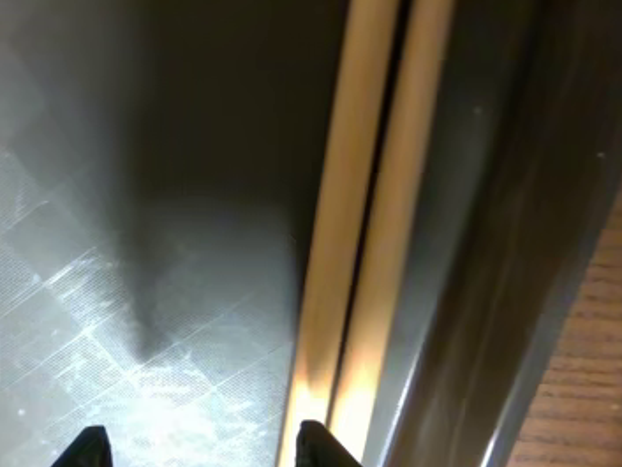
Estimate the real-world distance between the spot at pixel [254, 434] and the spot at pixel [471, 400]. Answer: Around 4.3 cm
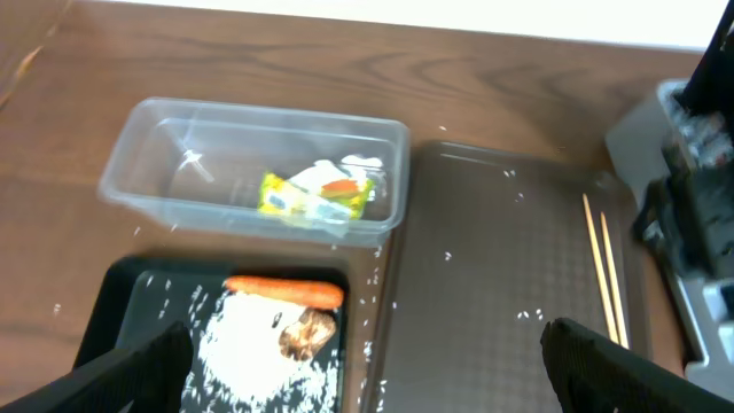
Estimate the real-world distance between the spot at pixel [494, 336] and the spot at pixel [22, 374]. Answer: Around 51.6 cm
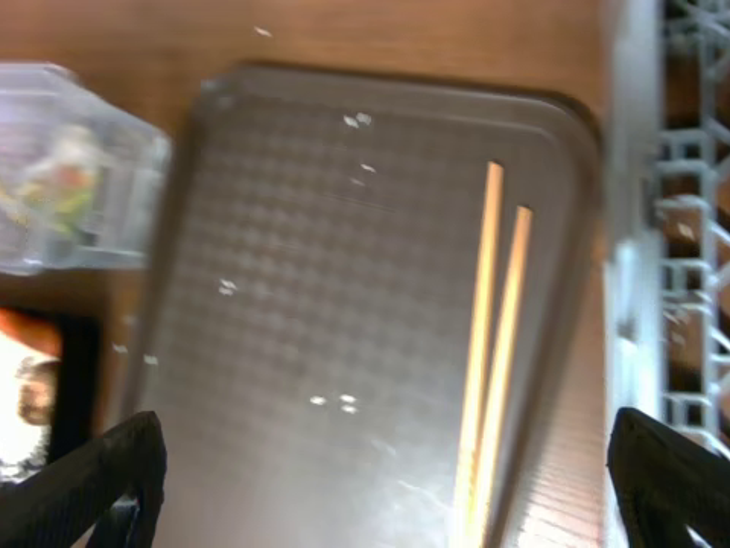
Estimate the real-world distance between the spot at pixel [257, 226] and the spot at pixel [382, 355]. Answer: Around 13.0 cm
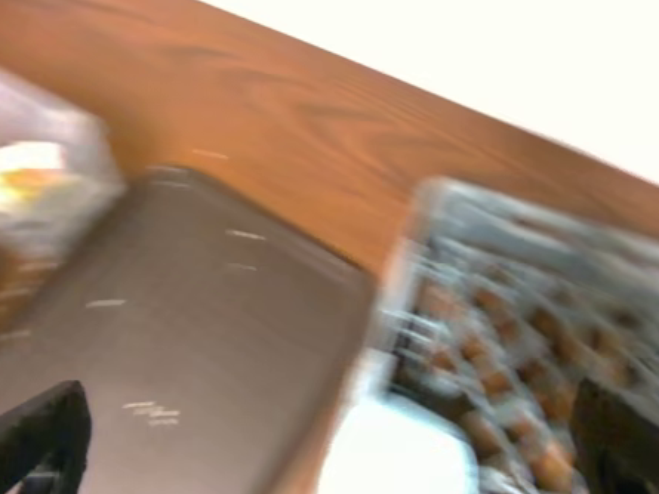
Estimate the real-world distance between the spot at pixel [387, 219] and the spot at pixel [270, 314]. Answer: Around 16.2 cm
